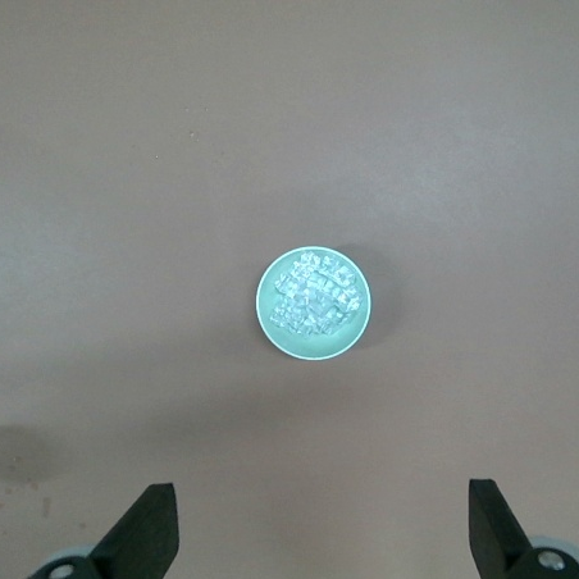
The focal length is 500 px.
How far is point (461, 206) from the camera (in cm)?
61.9
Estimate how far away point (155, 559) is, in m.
0.132
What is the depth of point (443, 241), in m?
0.625
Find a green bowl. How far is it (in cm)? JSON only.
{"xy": [318, 346], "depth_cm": 61.1}
